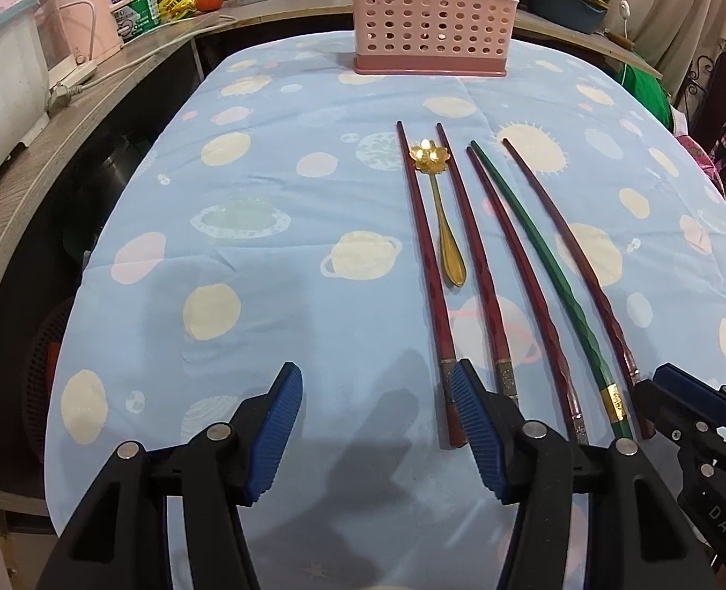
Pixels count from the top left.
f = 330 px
Relative to the camera, the gold spoon at column 442, row 222 sits at a depth of 18.9 cm.
The distance between the lens and the spot at column 465, row 553 is 10.3 cm.
The spot at column 645, row 236 appears at a camera distance of 17.9 cm.
The distance between the camera and the spot at column 96, row 339 comes out to 15.8 cm.
In this image, the depth of the spot at column 387, row 424 is roughly 13.6 cm.
The camera is separated from the spot at column 591, row 338 by 14.4 cm.
